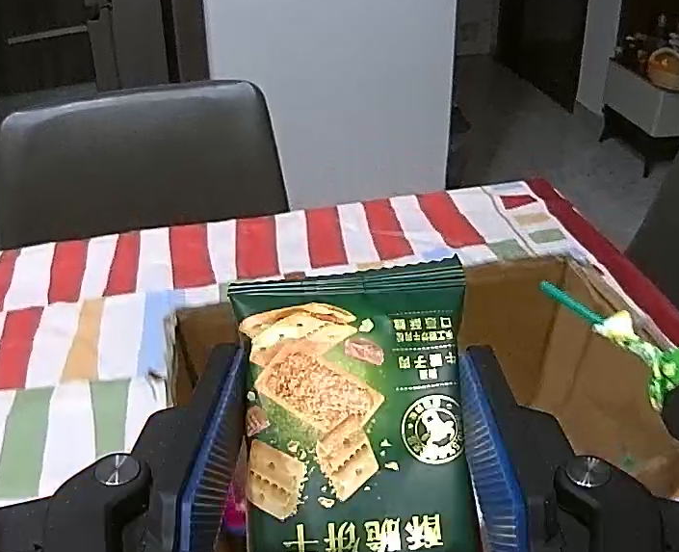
Of the surface at x=423, y=206 and the surface at x=380, y=26, which lies nearer to the camera? Format: JSON
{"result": "surface at x=423, y=206"}
Of the green cracker packet seen at x=364, y=461 and the surface at x=511, y=486, which lies nearer to the camera? Format: JSON
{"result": "surface at x=511, y=486"}
Of the surface at x=90, y=195 and the surface at x=151, y=56, which lies nearer to the camera? Format: JSON
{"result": "surface at x=90, y=195"}
Of the surface at x=474, y=433 and the surface at x=118, y=168, which lies nearer to the camera? Format: JSON
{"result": "surface at x=474, y=433"}
how far between the surface at x=118, y=168 and the green cracker packet seen at x=364, y=461
Give it in centimeters. Format: JSON
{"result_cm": 66}
